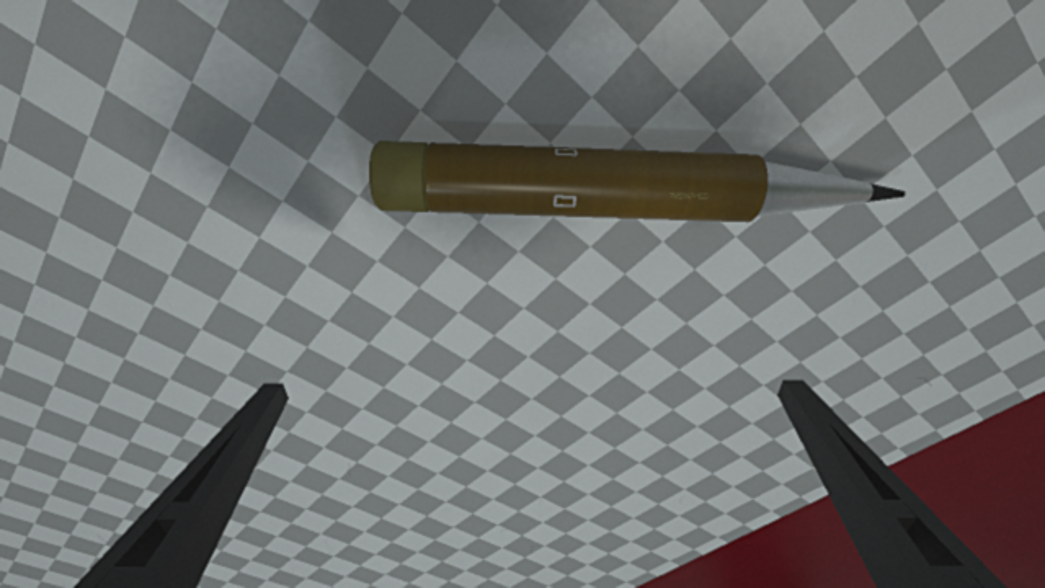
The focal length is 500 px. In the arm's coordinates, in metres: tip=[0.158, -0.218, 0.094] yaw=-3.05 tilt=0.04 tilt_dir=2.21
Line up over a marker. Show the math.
Marker: pixel (600, 183)
Spot straight below the gripper: (525, 245)
Gap right in the picture ≈ 0.017 m
Gap up in the picture ≈ 0.026 m
Picture right, in the arm's axes = (cos(yaw), sin(yaw)) = (cos(-3.05), sin(-3.05)) = (-0.996, -0.091)
Picture up, in the arm's axes = (-sin(yaw), cos(yaw)) = (0.091, -0.996)
Move = gap right × picture right + gap up × picture up = 0.017 × (-0.996, -0.091) + 0.026 × (0.091, -0.996) = (-0.015, -0.027) m
Goal = tip + move = (0.158, -0.218) + (-0.015, -0.027) = (0.143, -0.245) m
Distance to move = √((-0.015)² + (-0.027)²) = 0.031 m
Already lined up (within 0.02 m)? 0.031 ≥ 0.02, so no
